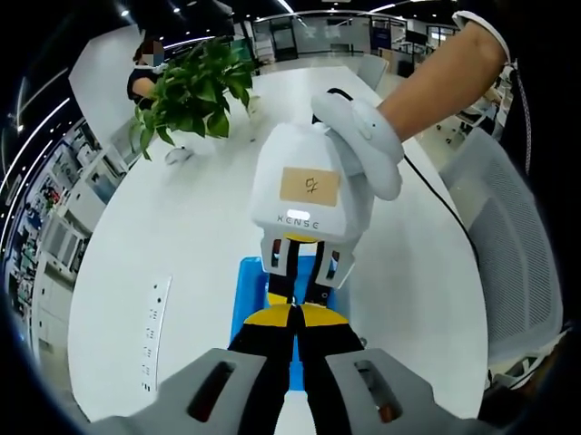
width across the tan sticker located at (313,186) (m): 0.015
physical length of the tan sticker located at (313,186) (m): 0.025
the tan sticker located at (313,186) / the green plant located at (191,103) distance (m): 0.460
